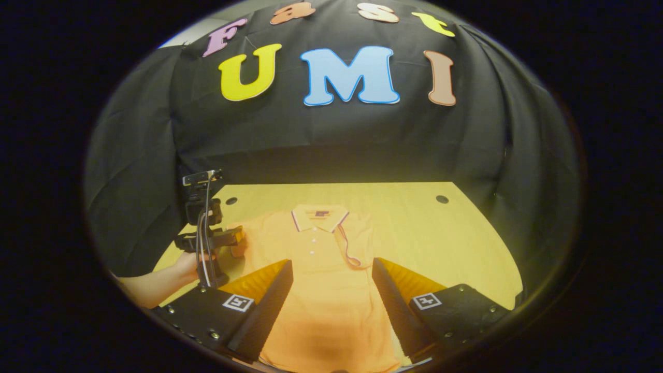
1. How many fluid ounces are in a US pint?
There are 16 US fluid ounces in a US pint.
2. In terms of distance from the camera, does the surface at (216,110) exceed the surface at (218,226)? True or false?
True
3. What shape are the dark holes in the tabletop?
The holes in the tabletop look round.
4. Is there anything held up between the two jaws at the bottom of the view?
No, nothing appears to be held up.
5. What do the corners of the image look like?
The corners are black because the wide-angle view is cut off by a rounded edge.
